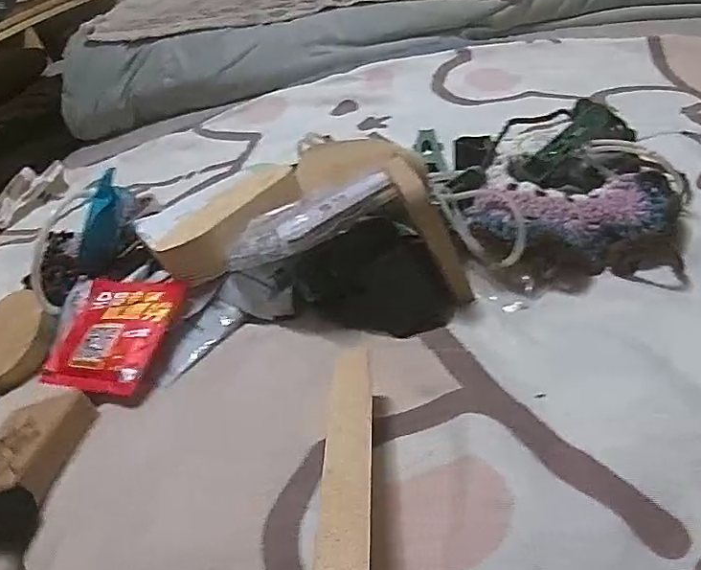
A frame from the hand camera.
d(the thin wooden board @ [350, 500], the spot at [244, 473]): 57 mm
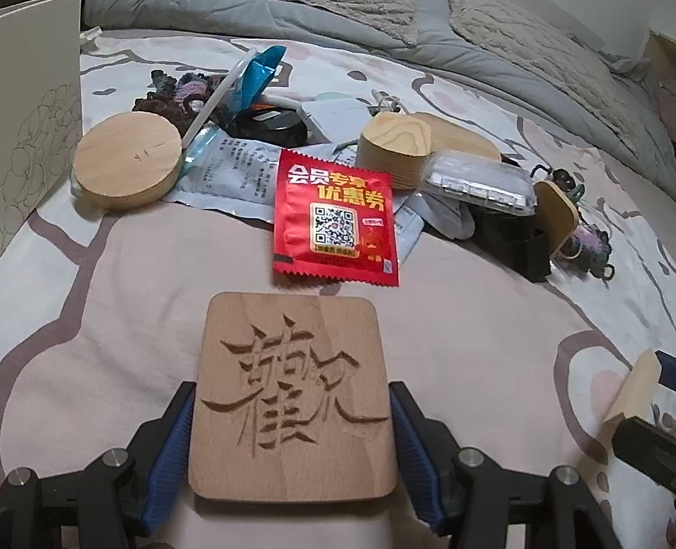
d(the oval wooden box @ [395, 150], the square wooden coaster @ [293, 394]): 144 mm
